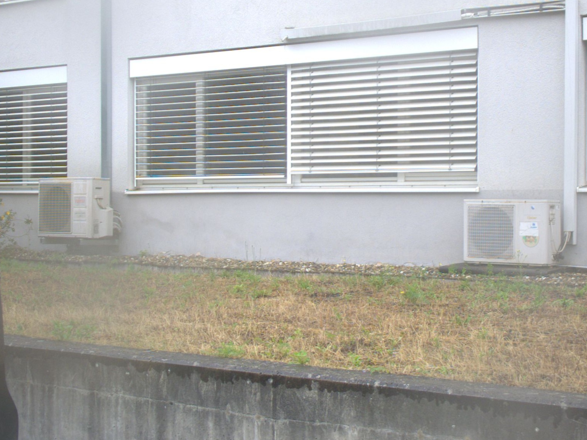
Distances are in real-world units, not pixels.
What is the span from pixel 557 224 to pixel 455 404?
18.6 feet

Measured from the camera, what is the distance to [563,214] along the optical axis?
1062 centimetres

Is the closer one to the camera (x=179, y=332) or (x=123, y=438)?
(x=123, y=438)

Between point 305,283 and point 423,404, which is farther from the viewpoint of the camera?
point 305,283

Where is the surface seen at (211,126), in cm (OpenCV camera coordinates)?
(-85, -96, 1351)

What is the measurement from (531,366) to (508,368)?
11 cm

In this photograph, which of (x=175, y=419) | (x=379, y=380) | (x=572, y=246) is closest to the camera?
(x=379, y=380)

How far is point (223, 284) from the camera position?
430 inches

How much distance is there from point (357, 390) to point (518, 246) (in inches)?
214

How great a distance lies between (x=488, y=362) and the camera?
20.2 ft

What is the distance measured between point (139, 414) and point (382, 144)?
619 centimetres

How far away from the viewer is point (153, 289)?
10.8 meters

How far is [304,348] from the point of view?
678 centimetres

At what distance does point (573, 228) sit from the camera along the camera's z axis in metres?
10.7

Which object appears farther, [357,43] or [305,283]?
[357,43]

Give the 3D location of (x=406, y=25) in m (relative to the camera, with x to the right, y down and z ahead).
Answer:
(1.02, -1.73, 11.75)

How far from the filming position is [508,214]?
10.8 m

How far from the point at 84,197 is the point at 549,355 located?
8.08 metres

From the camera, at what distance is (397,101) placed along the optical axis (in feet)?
39.3

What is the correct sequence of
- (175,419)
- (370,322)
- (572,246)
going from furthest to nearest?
(572,246) > (370,322) > (175,419)

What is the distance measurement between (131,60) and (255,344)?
7479 mm

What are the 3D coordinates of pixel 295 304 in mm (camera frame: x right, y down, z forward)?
(18, 591, 9268)

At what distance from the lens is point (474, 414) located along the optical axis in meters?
5.12
